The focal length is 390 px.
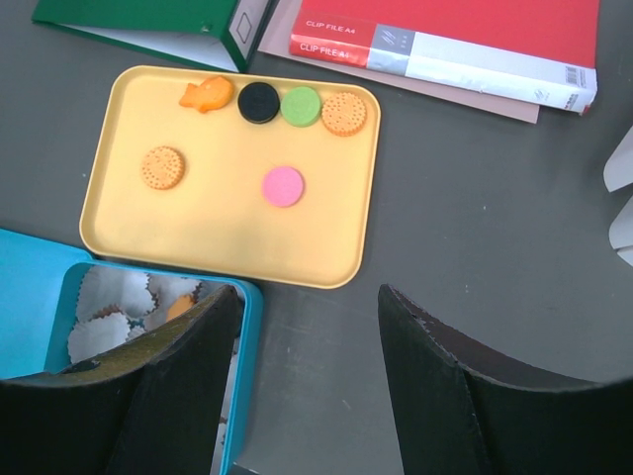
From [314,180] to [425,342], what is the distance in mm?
341

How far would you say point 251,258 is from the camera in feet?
1.348

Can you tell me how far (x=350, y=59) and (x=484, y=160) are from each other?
17.9cm

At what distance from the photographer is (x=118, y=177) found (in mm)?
438

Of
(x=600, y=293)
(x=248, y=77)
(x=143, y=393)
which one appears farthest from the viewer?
(x=248, y=77)

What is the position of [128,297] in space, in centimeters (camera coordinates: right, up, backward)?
(-19.9, -6.0, -40.7)

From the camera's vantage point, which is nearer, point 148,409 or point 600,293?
point 148,409

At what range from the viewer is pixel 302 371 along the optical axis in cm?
39.2

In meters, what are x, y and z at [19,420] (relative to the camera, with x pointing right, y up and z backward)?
(-0.033, -0.020, -0.043)

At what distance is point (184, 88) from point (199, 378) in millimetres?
426

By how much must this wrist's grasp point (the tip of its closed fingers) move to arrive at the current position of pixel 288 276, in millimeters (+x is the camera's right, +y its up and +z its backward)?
(-26, -17, -256)

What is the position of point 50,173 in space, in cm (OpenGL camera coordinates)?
(-31.0, 7.8, -44.7)

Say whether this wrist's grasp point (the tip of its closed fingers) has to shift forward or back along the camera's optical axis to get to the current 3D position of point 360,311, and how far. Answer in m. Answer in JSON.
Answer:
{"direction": "forward", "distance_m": 0.246}

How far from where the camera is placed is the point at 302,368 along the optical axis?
1.287 feet

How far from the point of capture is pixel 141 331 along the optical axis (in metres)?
0.390

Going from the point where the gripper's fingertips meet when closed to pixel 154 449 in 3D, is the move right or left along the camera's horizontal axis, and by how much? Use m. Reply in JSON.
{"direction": "left", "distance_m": 0.027}

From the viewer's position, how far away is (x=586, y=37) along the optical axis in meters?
0.405

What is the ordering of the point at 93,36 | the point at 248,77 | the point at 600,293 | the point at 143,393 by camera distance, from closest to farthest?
the point at 143,393
the point at 600,293
the point at 248,77
the point at 93,36

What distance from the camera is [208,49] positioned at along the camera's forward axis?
445mm

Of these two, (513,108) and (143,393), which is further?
(513,108)

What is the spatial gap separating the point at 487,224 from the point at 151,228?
0.358m

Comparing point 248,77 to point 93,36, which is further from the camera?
point 93,36

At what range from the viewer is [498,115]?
414mm

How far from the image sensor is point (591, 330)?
14.73 inches

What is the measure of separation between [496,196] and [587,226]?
95mm

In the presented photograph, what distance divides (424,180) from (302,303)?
7.18 inches

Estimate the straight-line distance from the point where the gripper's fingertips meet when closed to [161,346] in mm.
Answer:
71
